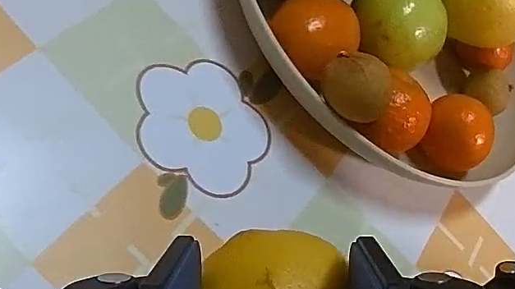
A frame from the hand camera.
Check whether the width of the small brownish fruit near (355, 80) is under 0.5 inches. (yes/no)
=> no
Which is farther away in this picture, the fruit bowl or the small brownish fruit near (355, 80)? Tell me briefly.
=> The fruit bowl, by depth.
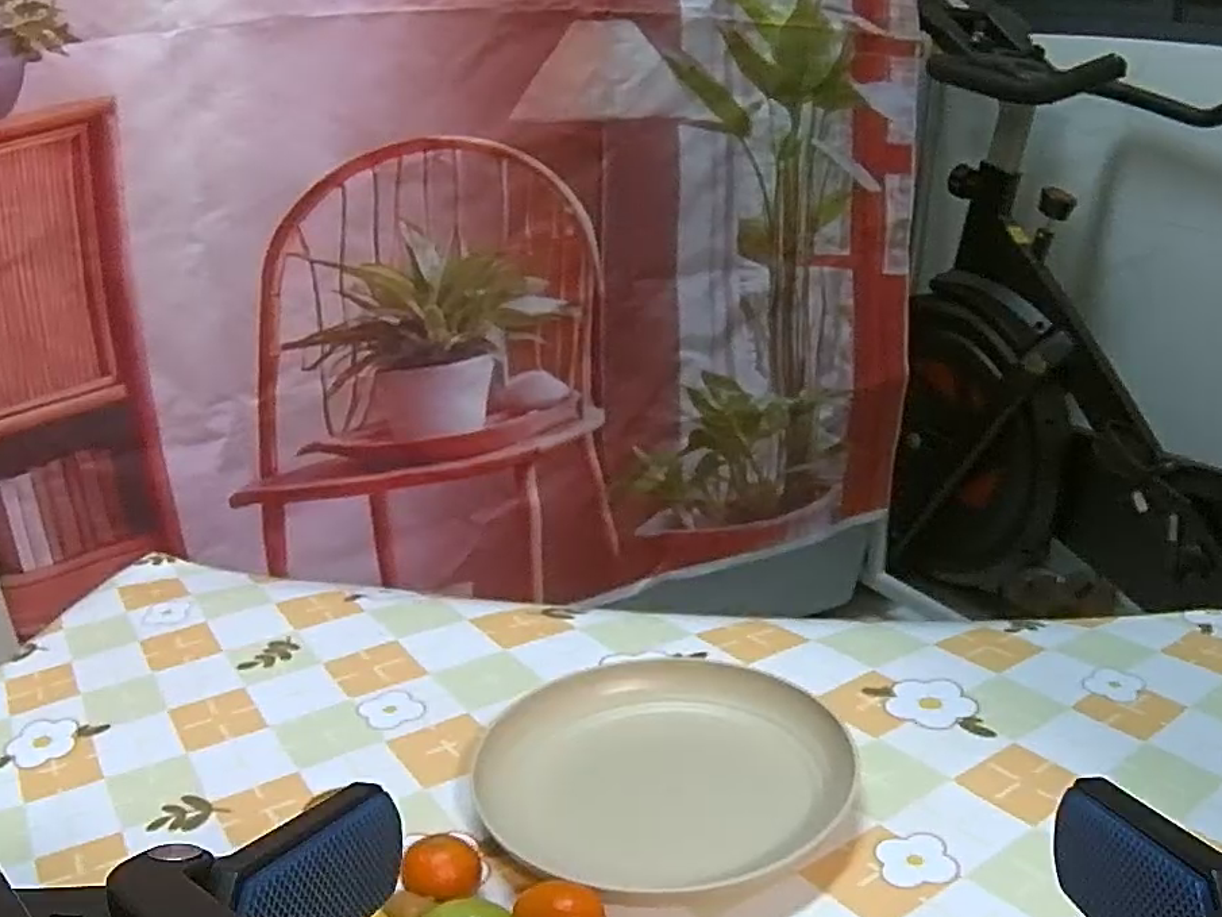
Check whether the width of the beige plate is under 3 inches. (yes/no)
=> no
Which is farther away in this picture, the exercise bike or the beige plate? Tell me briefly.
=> The exercise bike, by depth.
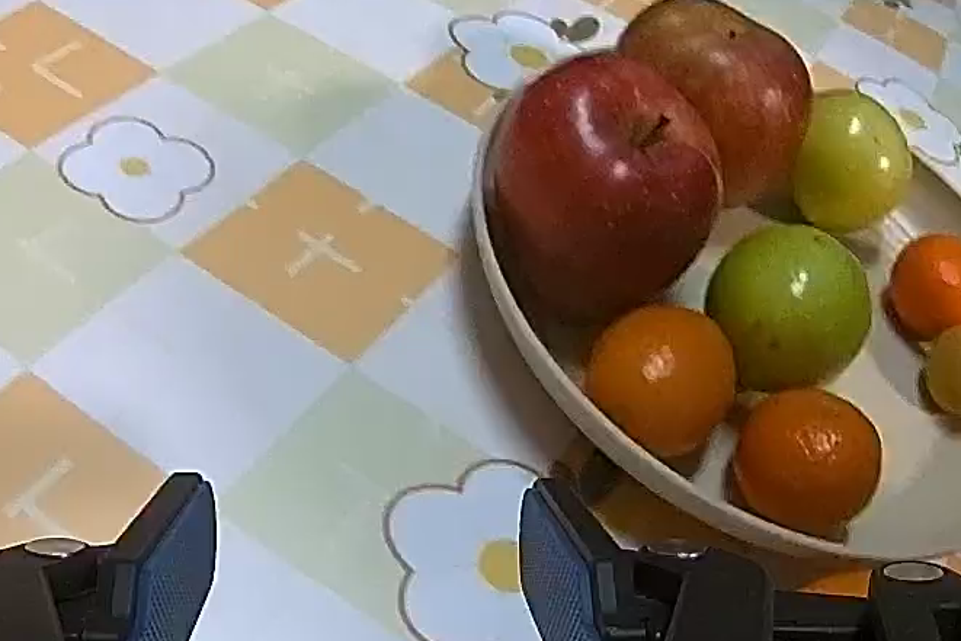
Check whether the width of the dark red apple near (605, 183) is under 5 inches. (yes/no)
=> yes
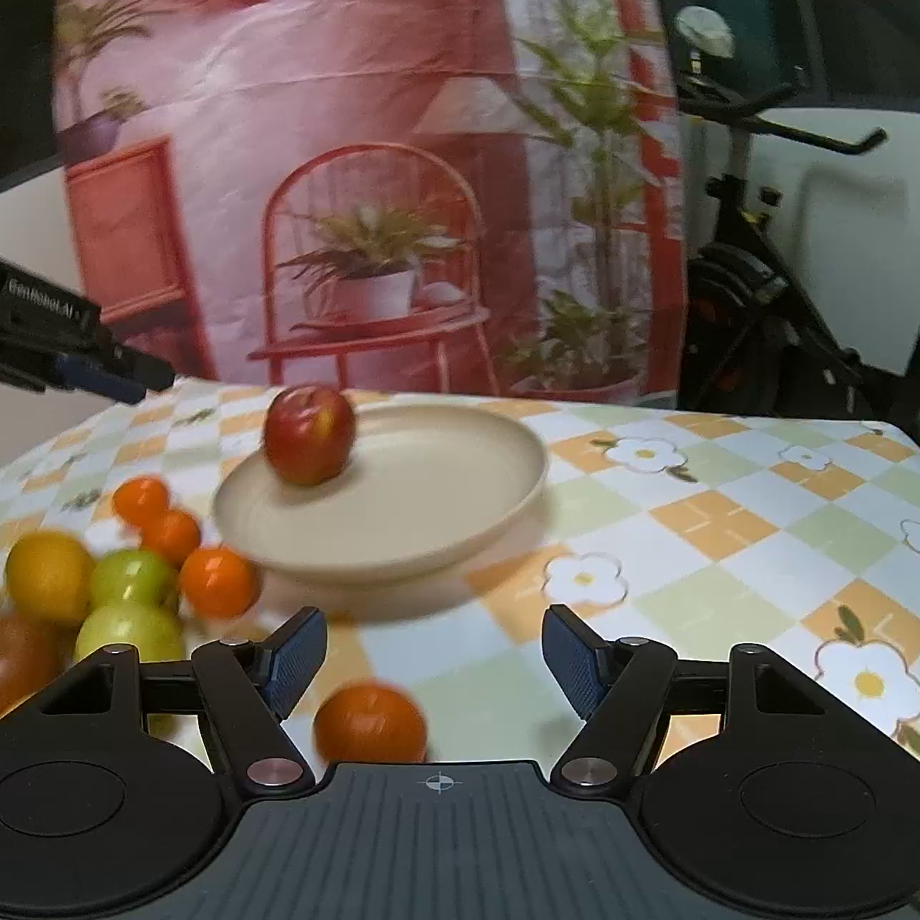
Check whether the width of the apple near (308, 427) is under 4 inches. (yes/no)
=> yes
